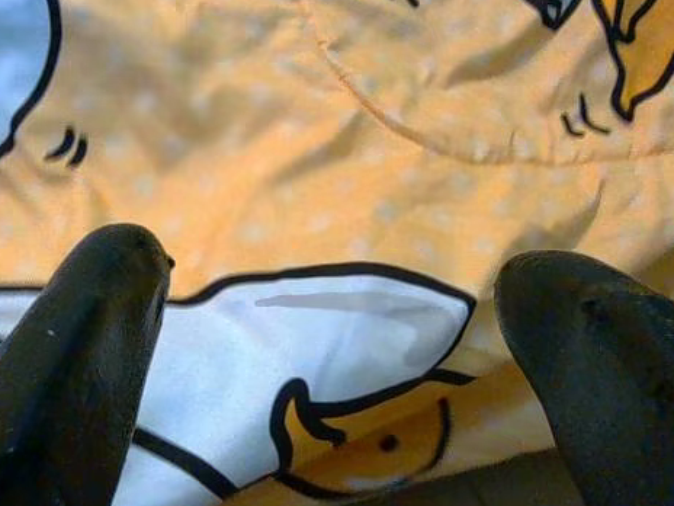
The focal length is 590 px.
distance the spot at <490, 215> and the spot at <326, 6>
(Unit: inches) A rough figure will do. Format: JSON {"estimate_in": 5}
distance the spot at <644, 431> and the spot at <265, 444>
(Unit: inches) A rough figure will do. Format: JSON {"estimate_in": 6}
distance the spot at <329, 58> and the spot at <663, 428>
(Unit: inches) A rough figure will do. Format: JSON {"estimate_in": 10}
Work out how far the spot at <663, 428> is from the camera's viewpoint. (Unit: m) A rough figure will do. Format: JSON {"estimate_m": 0.07}
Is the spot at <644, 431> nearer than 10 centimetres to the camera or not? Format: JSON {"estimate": true}
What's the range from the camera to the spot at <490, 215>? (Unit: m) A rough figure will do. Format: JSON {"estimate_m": 0.29}
